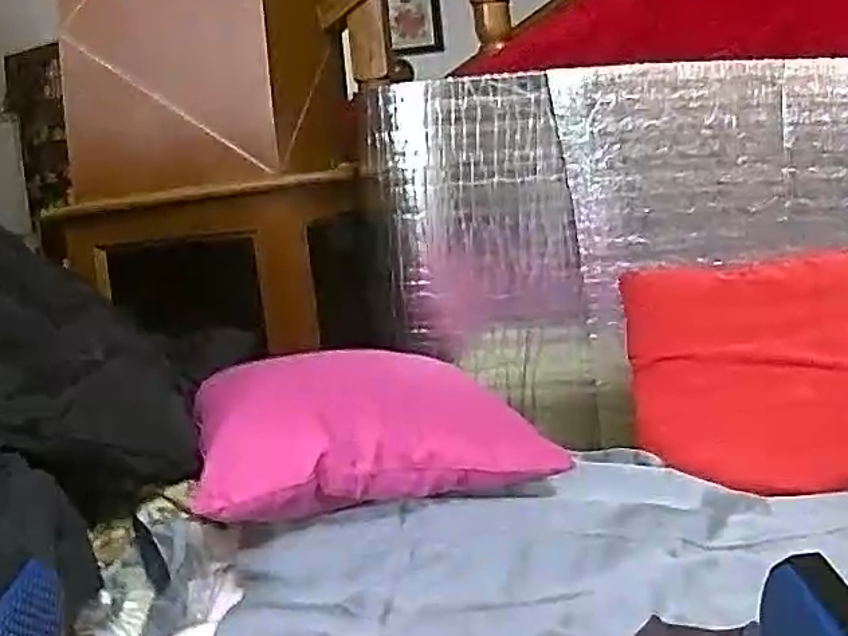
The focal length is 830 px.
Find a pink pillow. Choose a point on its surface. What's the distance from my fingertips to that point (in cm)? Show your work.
Where the fingertips would meet: at (405, 535), depth ≈ 13.1 cm
Pink pillow: at (315, 431), depth ≈ 86.1 cm
Forward = object depth - fingertip depth = 86.1 - 13.1 = 73.0 cm
Right of the fingertips ≈ -9.5 cm
Down from the fingertips ≈ 8.2 cm
Total distance = √(forward² + right² + down²) = √(73.0² + (-9.5)² + 8.2²) = 74.1 cm
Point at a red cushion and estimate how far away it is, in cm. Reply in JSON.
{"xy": [762, 389], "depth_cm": 111.0}
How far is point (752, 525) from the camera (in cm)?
90.1
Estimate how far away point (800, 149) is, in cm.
117.7
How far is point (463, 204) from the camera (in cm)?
134.6
